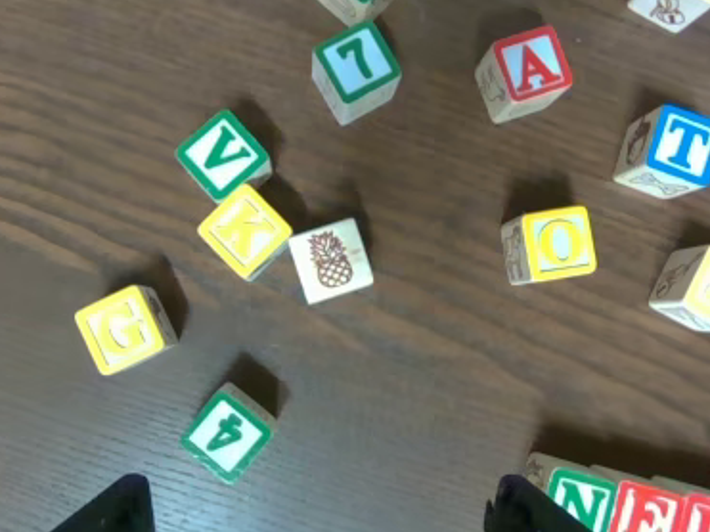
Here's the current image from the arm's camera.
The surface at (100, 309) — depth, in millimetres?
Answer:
257 mm
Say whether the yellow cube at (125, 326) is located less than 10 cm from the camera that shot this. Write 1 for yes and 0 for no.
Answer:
0
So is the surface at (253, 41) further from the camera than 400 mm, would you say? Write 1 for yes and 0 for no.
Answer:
0
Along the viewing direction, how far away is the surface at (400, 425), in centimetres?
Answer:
29.4 cm
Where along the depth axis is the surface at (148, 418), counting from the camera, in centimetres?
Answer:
28.5 cm
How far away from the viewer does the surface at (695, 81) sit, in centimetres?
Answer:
32.0 cm
